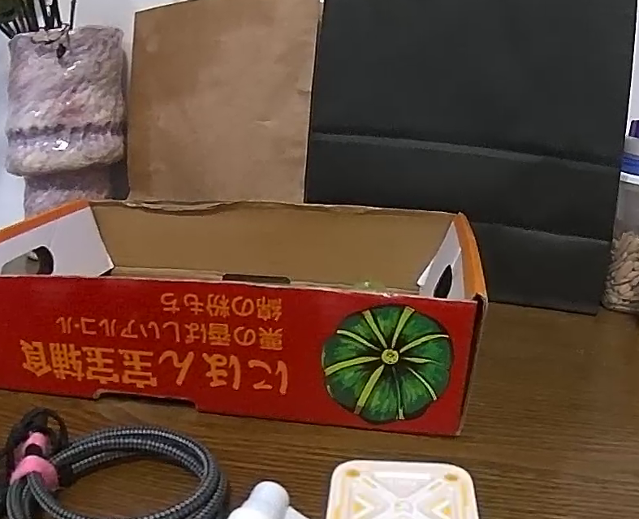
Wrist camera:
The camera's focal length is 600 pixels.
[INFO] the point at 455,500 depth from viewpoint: 5 inches.
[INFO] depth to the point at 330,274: 20 inches.
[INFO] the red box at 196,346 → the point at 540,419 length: 7 inches.
